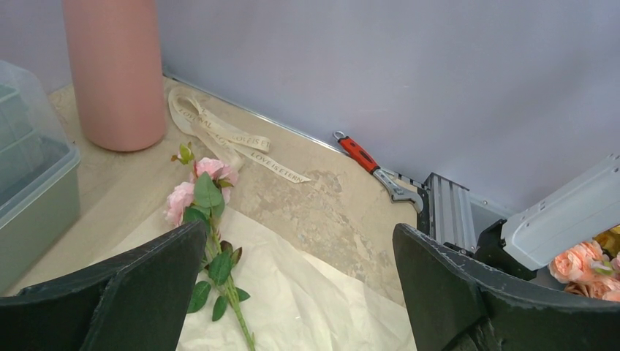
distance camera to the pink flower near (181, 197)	16.6 inches.
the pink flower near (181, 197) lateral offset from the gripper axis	6.7 inches to the left.
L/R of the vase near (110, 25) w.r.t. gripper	Left.
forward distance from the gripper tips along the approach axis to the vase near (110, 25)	12.1 inches.
